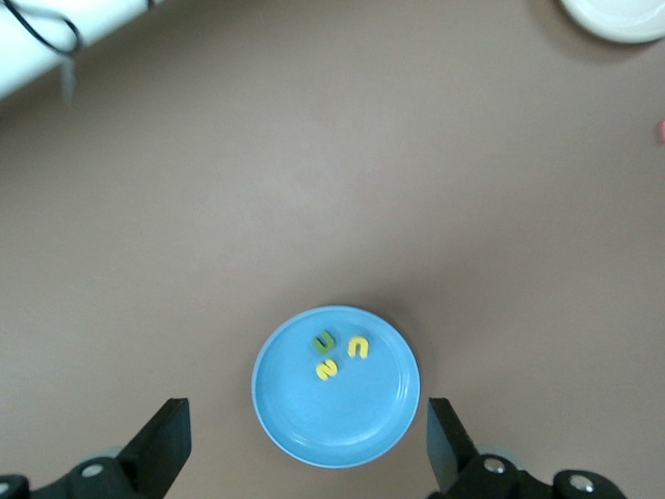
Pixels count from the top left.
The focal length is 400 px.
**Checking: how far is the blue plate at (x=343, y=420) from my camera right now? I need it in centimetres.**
around 50 centimetres

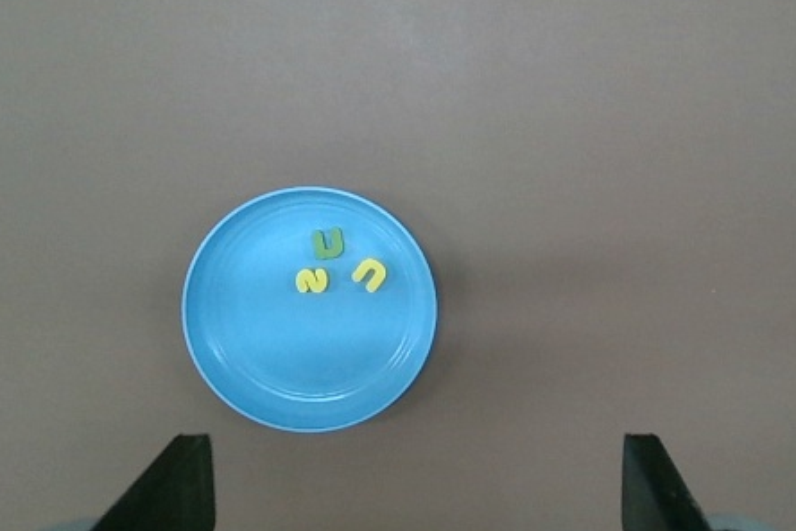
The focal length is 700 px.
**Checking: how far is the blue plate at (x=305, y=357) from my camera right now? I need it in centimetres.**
around 57 centimetres

